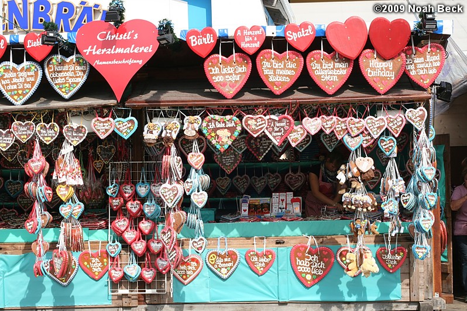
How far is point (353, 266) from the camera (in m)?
6.078
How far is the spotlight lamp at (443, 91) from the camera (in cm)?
627.3
